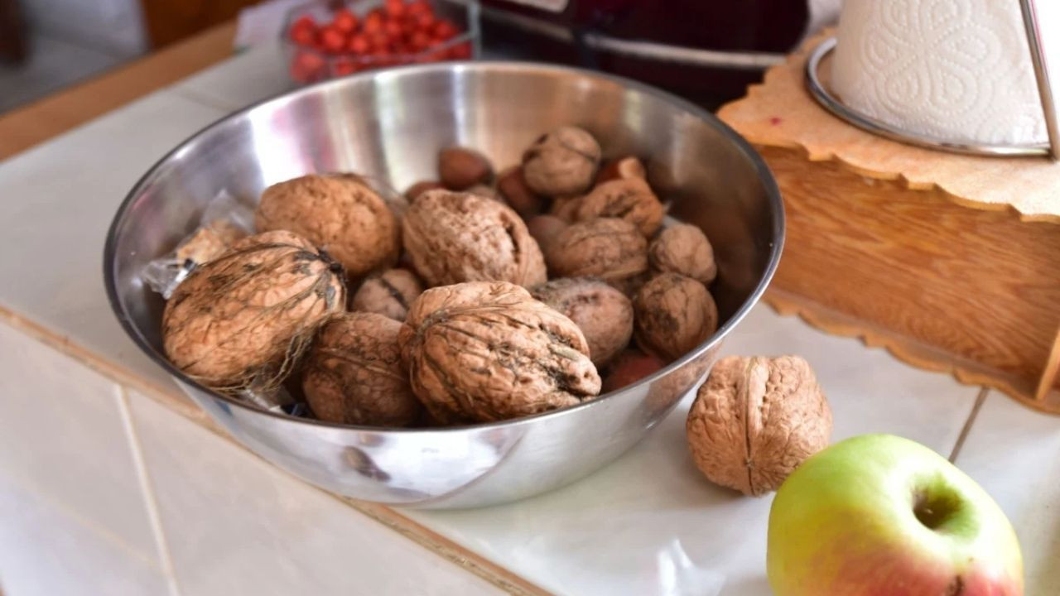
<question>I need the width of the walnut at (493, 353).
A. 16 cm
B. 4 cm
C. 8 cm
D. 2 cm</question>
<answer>B</answer>
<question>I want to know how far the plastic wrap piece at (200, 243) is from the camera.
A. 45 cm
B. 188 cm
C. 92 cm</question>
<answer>A</answer>
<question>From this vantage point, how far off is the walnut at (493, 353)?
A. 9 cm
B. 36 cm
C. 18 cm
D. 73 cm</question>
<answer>B</answer>
